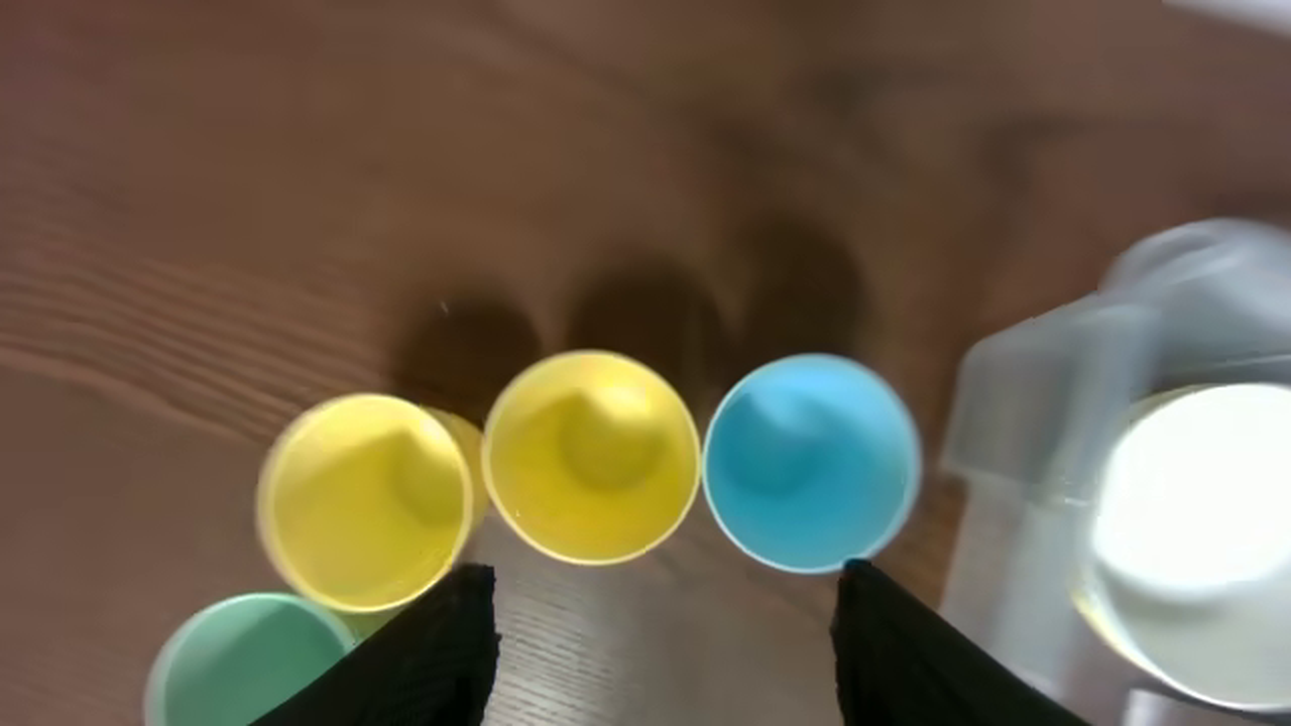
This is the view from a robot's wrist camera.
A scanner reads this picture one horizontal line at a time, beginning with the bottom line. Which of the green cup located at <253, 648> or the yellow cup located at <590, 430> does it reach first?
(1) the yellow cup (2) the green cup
2
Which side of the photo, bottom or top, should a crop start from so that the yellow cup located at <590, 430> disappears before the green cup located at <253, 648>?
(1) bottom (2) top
2
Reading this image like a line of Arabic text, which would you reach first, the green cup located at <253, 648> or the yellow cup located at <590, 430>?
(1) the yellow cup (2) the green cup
1
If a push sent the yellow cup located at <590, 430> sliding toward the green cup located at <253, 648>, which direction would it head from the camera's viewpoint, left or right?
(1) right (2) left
2
